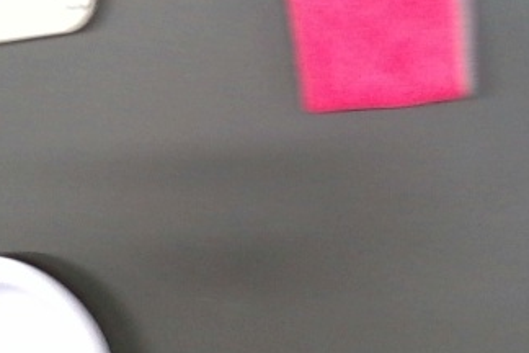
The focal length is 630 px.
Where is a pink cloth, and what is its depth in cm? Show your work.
Position in the image: (381, 36)
Endpoints: (291, 33), (475, 5)
Apparent span = sqrt((475 - 291)**2 + (33 - 5)**2) = 186 px
Physical span ~ 13.0 cm
Depth = focal length * physical span / apparent span = 630 * 13.0 / 186 = 44.0 cm
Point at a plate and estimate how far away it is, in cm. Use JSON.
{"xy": [12, 352], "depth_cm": 65.7}
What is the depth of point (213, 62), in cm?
50.8
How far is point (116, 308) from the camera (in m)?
0.61
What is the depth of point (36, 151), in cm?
58.2
